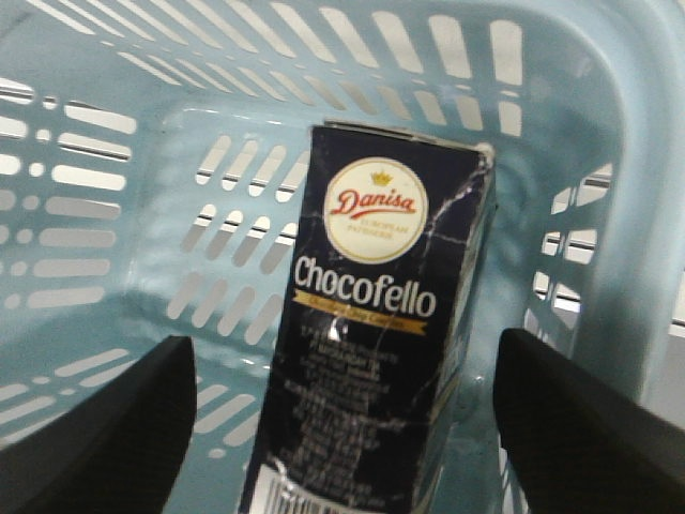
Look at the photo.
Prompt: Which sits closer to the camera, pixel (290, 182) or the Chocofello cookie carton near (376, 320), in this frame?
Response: The Chocofello cookie carton near (376, 320)

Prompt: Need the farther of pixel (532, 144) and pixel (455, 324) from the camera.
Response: Pixel (532, 144)

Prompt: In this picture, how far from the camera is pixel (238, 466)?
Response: 21.9 cm

